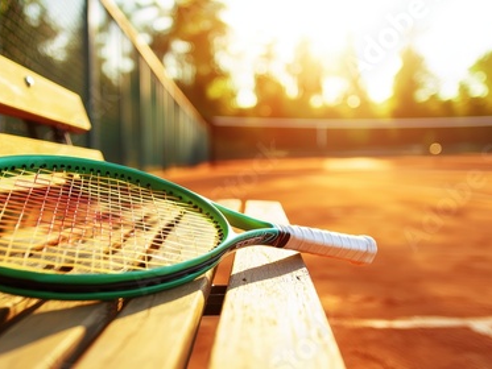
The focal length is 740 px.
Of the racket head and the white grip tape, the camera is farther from the white grip tape.
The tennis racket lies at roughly 41.0 inches from the camera.
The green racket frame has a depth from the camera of 30.5 inches.
